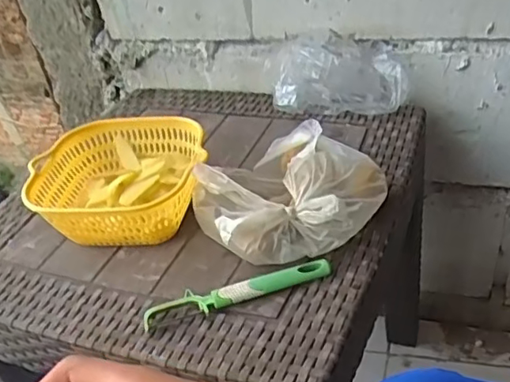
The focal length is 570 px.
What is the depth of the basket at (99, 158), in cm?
60.6
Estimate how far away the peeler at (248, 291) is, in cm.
51.4
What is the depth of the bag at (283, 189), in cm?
55.9
